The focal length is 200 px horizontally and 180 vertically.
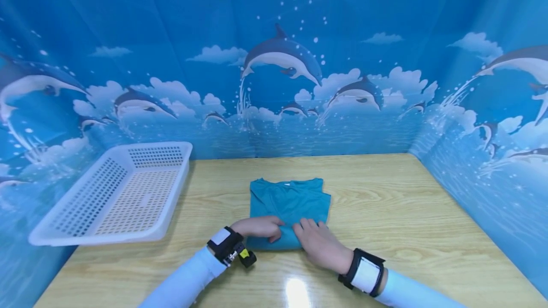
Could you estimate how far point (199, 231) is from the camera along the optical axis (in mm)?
515

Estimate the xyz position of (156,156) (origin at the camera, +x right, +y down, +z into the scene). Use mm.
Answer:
(-398, 10, 681)

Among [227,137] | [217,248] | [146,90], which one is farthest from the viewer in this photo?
[227,137]

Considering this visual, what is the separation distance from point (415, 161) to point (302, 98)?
50.3 centimetres

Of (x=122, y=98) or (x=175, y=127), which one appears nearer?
(x=122, y=98)

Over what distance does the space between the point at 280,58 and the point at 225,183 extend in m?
0.422

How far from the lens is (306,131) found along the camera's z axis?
635mm

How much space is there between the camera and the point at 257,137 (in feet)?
2.177

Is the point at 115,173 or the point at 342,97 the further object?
the point at 115,173

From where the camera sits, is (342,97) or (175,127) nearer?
(342,97)

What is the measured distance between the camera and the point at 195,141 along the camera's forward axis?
666 millimetres

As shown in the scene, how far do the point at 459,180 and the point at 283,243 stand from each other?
508mm

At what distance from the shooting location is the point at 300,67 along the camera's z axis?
0.474 meters

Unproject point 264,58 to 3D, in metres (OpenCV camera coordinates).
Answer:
(-0.024, -0.240, 0.459)

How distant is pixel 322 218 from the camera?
510mm

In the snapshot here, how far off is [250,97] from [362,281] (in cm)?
50.4

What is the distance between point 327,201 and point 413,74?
41.6 centimetres

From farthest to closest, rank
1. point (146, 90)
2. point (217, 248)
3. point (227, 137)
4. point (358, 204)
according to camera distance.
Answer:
point (227, 137), point (358, 204), point (146, 90), point (217, 248)

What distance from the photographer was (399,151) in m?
0.750

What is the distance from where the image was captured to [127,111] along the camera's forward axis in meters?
0.561

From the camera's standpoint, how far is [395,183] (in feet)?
2.094

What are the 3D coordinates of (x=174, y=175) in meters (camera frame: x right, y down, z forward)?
(-0.333, 0.077, 0.672)

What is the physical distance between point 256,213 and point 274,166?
0.211 metres
